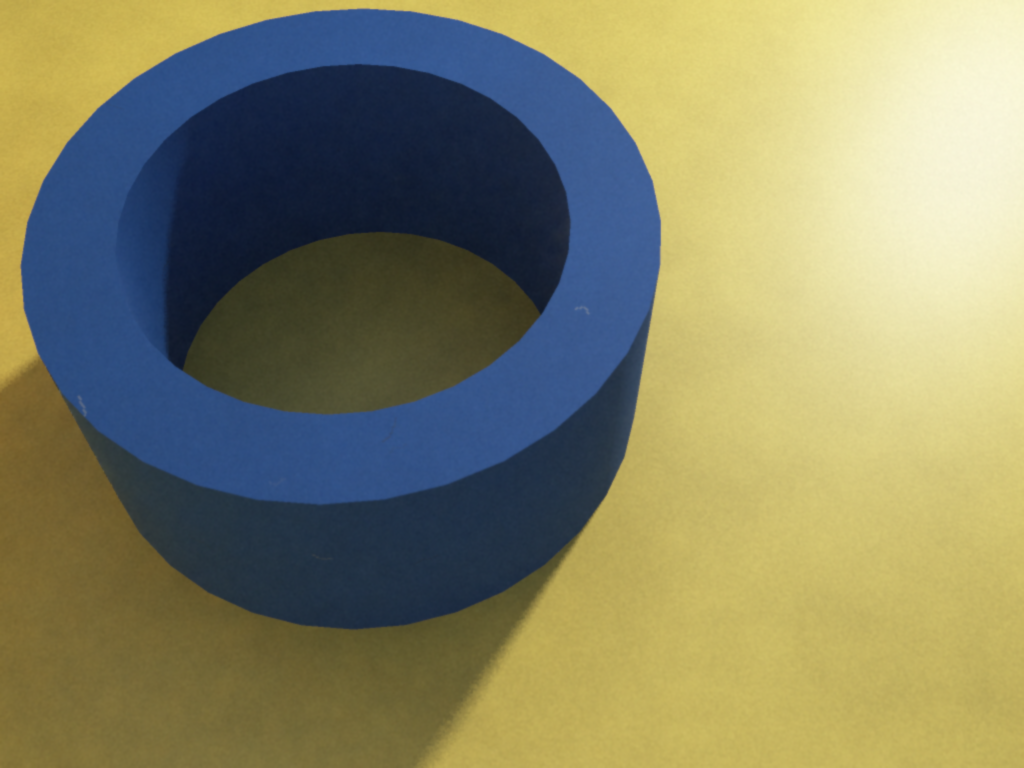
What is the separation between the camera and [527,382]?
191 mm

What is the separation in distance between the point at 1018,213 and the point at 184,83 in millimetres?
179

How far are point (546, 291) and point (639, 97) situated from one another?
0.07 m

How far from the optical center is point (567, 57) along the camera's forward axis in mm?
300

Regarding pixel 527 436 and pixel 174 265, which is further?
pixel 174 265

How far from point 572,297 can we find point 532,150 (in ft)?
0.12

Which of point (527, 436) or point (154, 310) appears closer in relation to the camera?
point (527, 436)

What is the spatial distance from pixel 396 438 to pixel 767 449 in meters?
0.09

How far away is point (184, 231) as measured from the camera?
236 millimetres

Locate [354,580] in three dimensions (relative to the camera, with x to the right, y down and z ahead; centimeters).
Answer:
(-2.6, 3.2, 20.3)

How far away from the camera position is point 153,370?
0.630 ft

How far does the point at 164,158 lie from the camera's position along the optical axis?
0.22m

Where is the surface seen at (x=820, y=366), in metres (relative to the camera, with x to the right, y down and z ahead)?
(0.062, -0.004, 0.251)

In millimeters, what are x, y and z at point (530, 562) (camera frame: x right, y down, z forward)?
(3, 32, 222)

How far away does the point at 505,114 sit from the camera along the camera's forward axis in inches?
8.83

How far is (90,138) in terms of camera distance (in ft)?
0.72

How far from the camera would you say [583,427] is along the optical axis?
196mm

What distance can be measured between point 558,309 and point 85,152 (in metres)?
0.09

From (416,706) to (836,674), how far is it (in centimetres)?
7.3

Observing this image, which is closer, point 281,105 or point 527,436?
point 527,436

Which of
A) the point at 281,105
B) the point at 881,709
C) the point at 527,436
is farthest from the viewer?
the point at 281,105

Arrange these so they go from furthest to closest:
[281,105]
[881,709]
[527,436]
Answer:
[281,105] → [881,709] → [527,436]

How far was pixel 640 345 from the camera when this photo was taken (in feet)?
0.67
